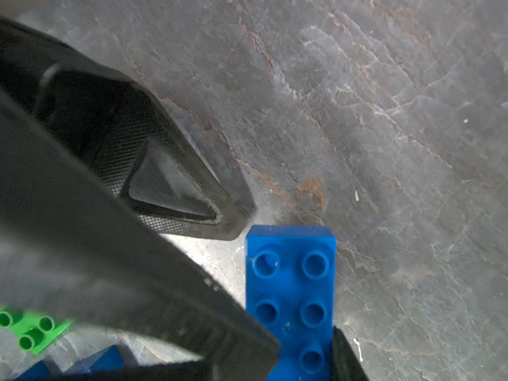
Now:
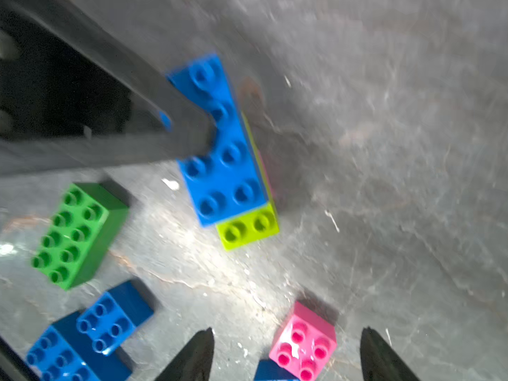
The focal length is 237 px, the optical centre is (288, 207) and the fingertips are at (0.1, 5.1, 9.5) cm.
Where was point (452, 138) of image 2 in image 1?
[497, 307]
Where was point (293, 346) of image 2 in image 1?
out of view
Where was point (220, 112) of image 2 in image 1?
[320, 308]
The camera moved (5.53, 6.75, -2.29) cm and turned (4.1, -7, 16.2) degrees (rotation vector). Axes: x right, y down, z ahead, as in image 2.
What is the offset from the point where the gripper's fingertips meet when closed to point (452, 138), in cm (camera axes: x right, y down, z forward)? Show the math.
Match in image 1: (497, 307)
Lens distortion: small
Without the rotation = (497, 307) rotated by (-4.1, 7, -16.2) degrees = (589, 265)
Parallax in x = 589 - 452 = 137 px
Pixels from centre = 589 - 288 = 301 px
Depth = (focal length * move right - pixels from centre * move ahead) / parallax = (237 * 5.53 - 301 * (-2.29)) / 137 = (1310.61 - (-689.29)) / 137 = 1999.9 / 137 = 14.6 cm
Right of the camera ~ 10.2 cm
Down from the camera ~ -4.0 cm
From the fingertips = (right, down, depth) - fingertips = (10.2, -4.0, 14.6) - (0.1, 5.1, 9.5) = (10.1, -9.1, 5.1) cm
Between the fingers? no
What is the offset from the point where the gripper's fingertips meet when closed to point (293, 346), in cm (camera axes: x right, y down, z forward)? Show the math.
Match in image 1: out of view, so can't triangulate
Depth by eye ~ 14.6 cm
Right of the camera ~ 0.3 cm
Down from the camera ~ 8.0 cm
From the fingertips = (right, down, depth) - fingertips = (0.3, 8.0, 14.6) - (0.1, 5.1, 9.5) = (0.2, 2.9, 5.1) cm
Between the fingers? no
